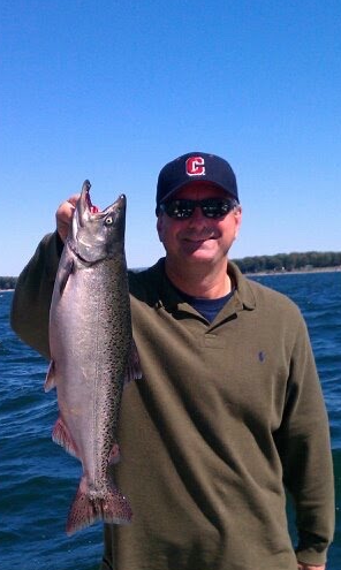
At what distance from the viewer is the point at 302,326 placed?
119 inches

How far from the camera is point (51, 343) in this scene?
269cm

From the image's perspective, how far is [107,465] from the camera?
266 cm

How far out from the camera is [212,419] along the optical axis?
2.71 meters

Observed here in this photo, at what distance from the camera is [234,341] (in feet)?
9.19

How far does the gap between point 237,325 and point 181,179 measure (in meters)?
0.60

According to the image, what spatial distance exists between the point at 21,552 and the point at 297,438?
525 centimetres

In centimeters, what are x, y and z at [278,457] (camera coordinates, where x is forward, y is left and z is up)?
(287, -43, -68)

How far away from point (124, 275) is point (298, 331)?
0.77 meters

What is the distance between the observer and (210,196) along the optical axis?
113 inches

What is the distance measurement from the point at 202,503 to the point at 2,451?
8860 mm

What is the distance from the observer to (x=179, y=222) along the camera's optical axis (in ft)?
9.39

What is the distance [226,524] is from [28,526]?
5.92 metres

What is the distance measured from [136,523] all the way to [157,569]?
0.63ft

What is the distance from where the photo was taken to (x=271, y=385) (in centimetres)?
280

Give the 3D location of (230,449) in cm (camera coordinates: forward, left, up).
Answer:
(272, -23, -62)

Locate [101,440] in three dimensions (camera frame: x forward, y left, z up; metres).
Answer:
(2.65, 0.25, -0.57)

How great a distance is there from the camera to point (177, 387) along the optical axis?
8.96 feet
